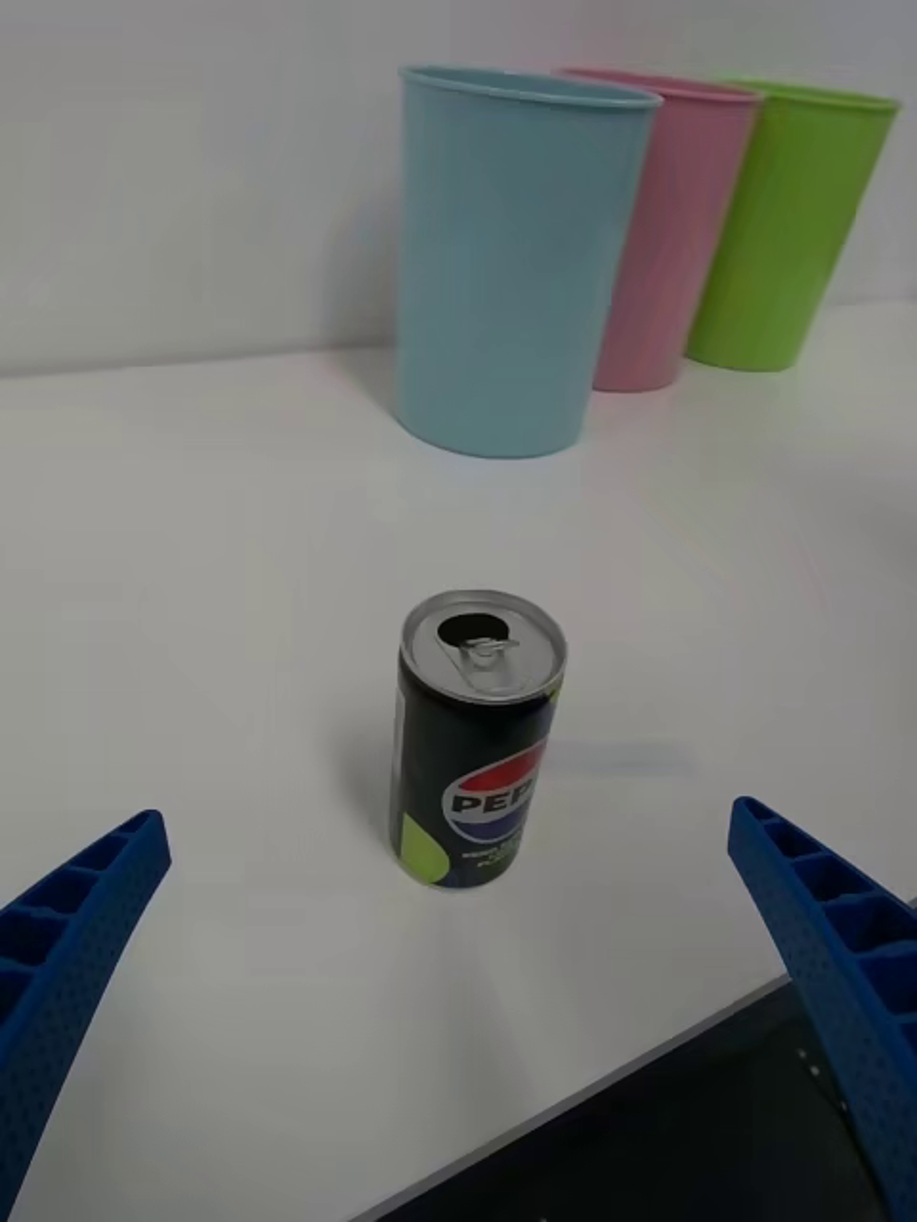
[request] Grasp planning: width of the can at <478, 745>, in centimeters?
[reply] 5.0cm wide.
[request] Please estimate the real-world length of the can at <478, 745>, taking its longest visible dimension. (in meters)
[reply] Estimated 0.112m.
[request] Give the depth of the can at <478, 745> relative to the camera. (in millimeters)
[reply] The depth is 228mm.
